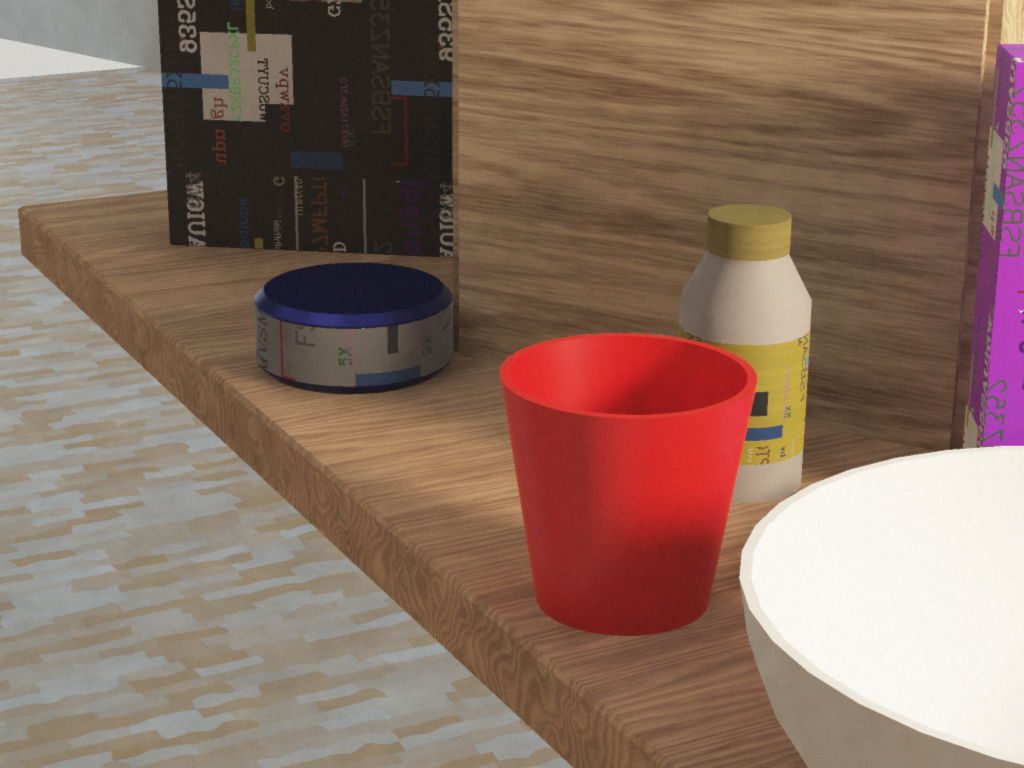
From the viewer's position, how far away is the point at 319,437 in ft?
2.65

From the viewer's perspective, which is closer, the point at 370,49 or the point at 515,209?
the point at 515,209

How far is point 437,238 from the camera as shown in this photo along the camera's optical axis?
1045 mm

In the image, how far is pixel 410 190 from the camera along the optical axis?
1.04 m

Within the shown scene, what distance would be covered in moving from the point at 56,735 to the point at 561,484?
150.8 centimetres

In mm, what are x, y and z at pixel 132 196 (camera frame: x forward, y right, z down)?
(1163, -216, -107)

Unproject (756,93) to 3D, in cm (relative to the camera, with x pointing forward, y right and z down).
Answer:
(79.3, 9.5, -11.3)

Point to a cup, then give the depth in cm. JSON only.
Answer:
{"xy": [625, 476], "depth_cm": 61.7}

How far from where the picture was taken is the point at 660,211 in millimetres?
830

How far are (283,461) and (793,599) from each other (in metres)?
0.31

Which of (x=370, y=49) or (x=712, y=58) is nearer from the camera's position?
(x=712, y=58)

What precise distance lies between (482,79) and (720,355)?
23.8 centimetres

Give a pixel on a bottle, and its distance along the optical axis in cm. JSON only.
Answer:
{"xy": [761, 328], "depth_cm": 72.4}

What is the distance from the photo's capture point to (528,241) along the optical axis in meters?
0.87

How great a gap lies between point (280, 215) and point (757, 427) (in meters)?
0.39

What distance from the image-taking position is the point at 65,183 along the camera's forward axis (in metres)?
4.13

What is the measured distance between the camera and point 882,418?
0.81m

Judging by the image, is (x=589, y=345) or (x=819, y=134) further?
(x=819, y=134)

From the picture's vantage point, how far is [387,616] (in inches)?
89.75
